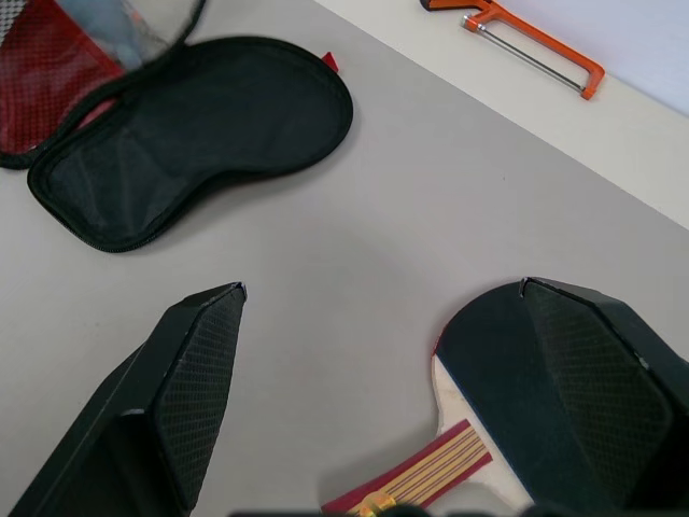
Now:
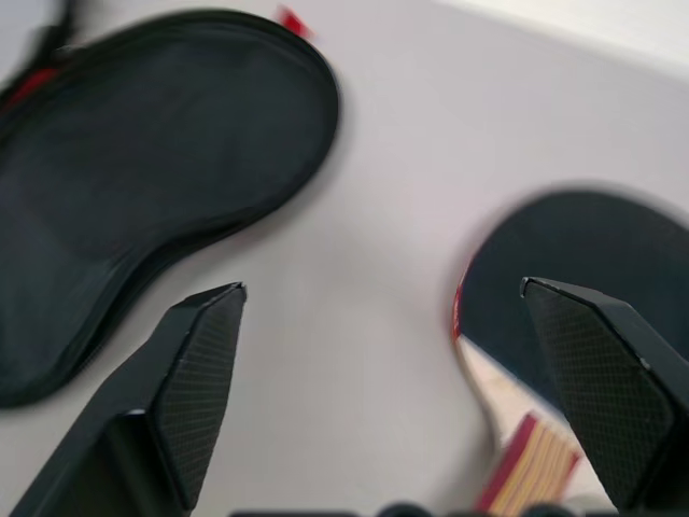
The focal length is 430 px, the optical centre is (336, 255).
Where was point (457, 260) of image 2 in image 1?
[452, 305]
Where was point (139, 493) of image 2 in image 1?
on the gripper
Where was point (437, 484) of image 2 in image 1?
[385, 446]
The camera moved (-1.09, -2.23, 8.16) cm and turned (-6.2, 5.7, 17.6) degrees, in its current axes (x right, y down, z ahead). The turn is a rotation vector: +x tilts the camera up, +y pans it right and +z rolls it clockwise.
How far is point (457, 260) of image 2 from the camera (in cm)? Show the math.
In image 1: (452, 305)
Lens distortion: small
With the camera's turn undone = (452, 305) rotated by (6.2, -5.7, -17.6) degrees = (410, 228)
Shift in x = 410 - 457 = -47 px
Pixels from centre = 410 - 336 = 74 px
Depth = (focal length · move right - pixels from centre · move ahead) / shift = (430 · (-1.09) - 74 · 8.16) / (-47) = (-468.7 - 603.84) / (-47) = -1072.54 / (-47) = 22.8 cm
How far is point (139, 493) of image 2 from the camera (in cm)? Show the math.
In image 1: it moves with the camera, so can't triangulate
Depth by eye ≈ 6.1 cm
